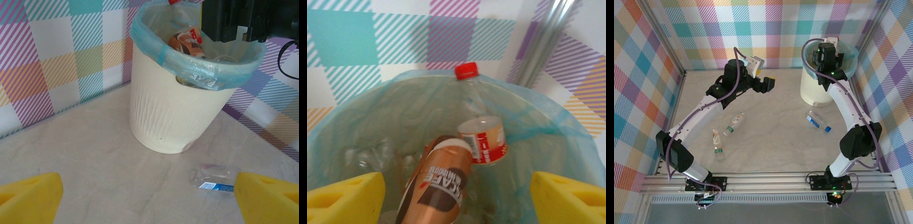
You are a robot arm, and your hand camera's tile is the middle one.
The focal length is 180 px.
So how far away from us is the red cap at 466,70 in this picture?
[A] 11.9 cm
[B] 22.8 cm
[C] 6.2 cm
B
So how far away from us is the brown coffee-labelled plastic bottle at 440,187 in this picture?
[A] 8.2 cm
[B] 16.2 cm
B
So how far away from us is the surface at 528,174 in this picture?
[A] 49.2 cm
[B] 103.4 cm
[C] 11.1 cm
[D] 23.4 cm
D
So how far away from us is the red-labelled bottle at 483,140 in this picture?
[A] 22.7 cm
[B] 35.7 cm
A
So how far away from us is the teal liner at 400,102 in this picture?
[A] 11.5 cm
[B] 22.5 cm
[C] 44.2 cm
B
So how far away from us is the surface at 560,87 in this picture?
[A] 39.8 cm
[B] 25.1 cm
A
